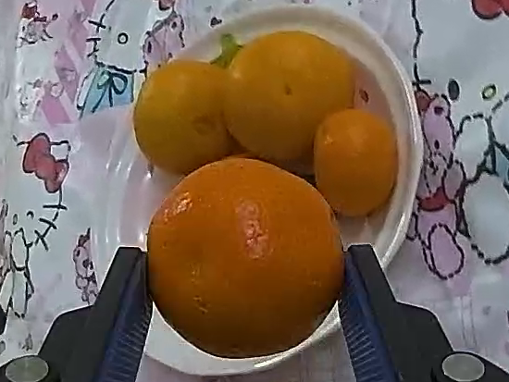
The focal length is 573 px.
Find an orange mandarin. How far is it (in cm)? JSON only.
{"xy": [244, 254], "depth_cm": 10.7}
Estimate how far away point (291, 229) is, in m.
0.11
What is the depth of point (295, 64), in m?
0.26
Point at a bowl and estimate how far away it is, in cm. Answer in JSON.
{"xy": [397, 94], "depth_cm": 24.9}
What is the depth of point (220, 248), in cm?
10.8
